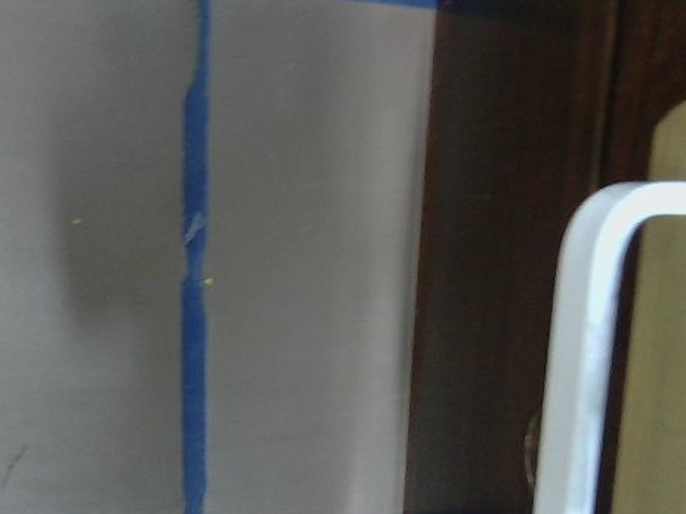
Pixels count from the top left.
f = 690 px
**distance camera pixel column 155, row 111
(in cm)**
About 27.1 cm from the camera.

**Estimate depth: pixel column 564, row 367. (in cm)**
Its depth is about 16.3 cm.

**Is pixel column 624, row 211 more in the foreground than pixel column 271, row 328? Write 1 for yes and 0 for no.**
1

